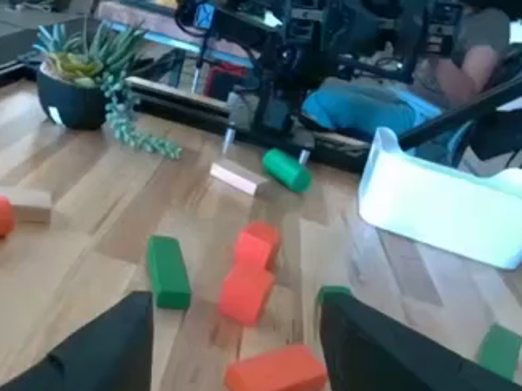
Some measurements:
### Looking from the camera, where would a wedge on the red round block seen at (248,281) stop it from drifting sideways into the green bar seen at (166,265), left or right?
left

### If this photo were rotated a quarter turn clockwise, would the green bar end up below or above the red round block seen at (248,281)?
above

